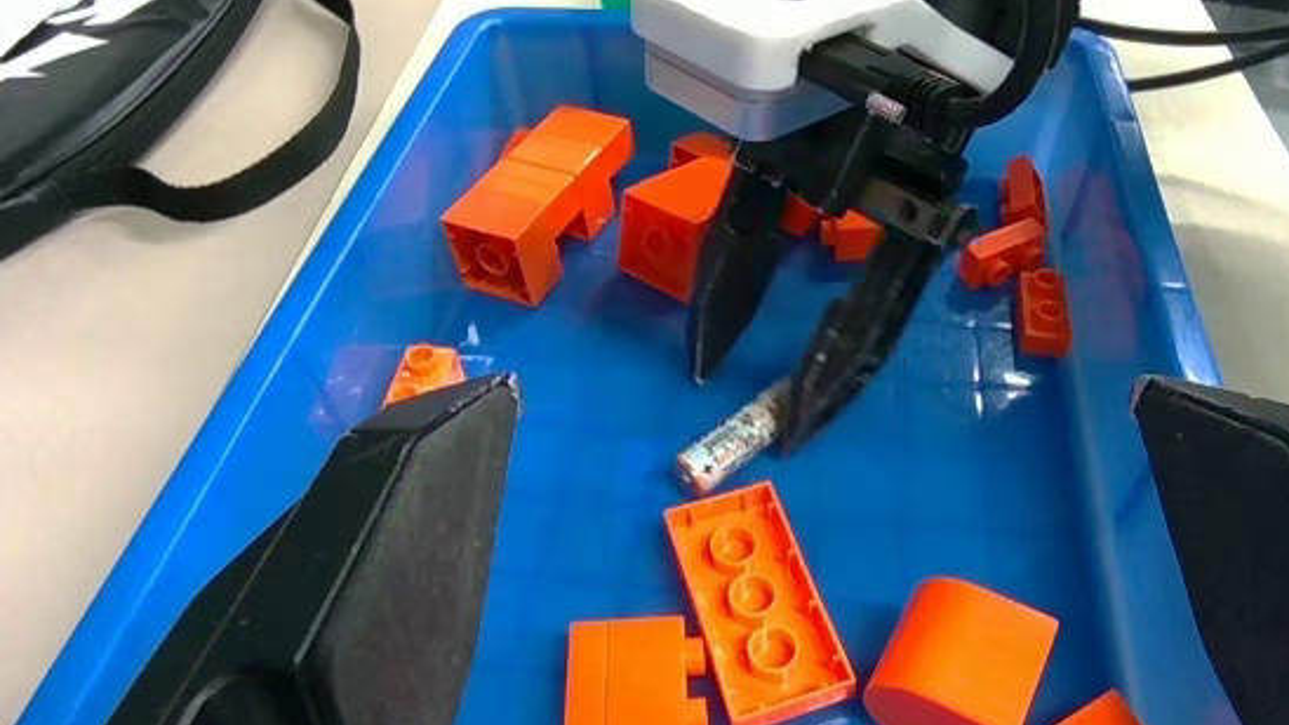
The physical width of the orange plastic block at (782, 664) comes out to 0.027 m.
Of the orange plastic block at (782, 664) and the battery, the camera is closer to the orange plastic block.
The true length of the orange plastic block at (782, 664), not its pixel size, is 0.057 m.
